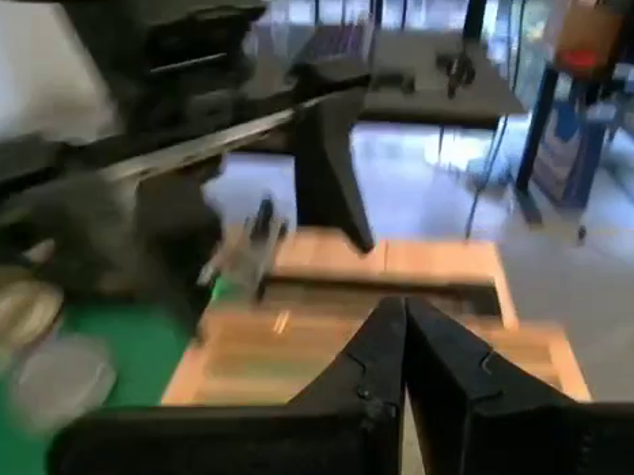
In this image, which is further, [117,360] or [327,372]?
[117,360]

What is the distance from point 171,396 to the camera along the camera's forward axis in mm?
262

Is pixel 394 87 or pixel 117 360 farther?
pixel 394 87

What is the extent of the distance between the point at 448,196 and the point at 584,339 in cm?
99.8

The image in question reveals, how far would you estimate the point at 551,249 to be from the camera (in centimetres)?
192.6

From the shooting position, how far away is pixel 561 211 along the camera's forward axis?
216.6cm

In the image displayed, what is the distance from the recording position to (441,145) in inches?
106.51

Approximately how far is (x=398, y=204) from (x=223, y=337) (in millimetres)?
1984

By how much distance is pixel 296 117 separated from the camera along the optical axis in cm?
21.2

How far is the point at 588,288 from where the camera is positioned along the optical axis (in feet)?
5.614

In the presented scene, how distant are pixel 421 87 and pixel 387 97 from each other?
0.076 meters

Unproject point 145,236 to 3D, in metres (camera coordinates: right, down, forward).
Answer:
(-0.065, 0.000, 0.176)

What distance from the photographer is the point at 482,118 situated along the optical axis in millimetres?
684

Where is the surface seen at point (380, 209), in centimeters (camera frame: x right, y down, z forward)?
(32.1, -13.8, 216.9)

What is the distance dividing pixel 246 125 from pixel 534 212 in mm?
2271

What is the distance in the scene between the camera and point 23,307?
49.8cm

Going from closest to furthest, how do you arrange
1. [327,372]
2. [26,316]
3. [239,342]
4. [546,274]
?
1. [327,372]
2. [239,342]
3. [26,316]
4. [546,274]

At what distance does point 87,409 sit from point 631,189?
2.798 metres

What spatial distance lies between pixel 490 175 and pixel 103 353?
92.50 inches

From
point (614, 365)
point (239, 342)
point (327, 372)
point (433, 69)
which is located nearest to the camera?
point (327, 372)

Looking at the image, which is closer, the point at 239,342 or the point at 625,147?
the point at 239,342

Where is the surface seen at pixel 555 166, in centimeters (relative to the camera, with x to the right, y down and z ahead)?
(122.4, -36.6, 213.5)

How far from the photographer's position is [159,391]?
0.462 m
